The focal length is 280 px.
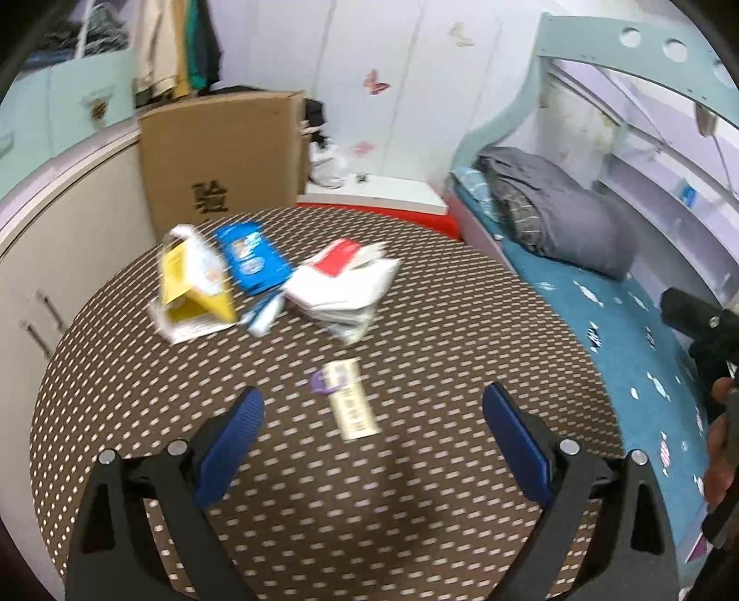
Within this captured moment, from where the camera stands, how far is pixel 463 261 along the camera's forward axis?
333 mm

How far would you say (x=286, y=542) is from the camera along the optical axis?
0.366 feet

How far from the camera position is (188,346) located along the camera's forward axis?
18.6 centimetres

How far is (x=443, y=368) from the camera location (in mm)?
216

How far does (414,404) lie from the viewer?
190 millimetres

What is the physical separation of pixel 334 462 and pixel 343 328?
9.9cm

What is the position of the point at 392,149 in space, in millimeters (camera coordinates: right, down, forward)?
(108, -816, 1286)

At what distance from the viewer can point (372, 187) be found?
4.069 feet

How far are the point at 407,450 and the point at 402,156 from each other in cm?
145.7

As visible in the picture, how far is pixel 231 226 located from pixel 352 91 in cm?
120.7

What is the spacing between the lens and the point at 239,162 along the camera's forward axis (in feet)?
1.98

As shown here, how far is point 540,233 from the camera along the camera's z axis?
93.0 centimetres

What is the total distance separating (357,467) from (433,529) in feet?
0.21

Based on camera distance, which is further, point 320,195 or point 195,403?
point 320,195

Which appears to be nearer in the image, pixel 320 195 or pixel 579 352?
pixel 579 352

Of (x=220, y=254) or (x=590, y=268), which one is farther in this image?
(x=590, y=268)

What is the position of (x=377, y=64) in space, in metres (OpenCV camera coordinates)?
(0.025, -1.122, 0.944)

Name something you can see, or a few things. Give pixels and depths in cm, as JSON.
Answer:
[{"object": "small wrapper", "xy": [349, 402], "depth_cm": 18.3}]
